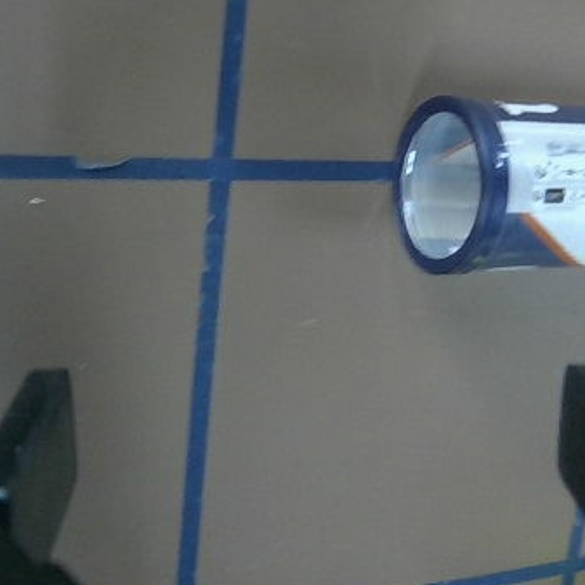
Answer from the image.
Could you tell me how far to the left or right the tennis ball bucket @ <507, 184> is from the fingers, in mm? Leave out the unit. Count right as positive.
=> 83
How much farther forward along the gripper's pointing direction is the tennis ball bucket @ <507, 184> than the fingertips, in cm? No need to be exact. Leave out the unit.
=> 17
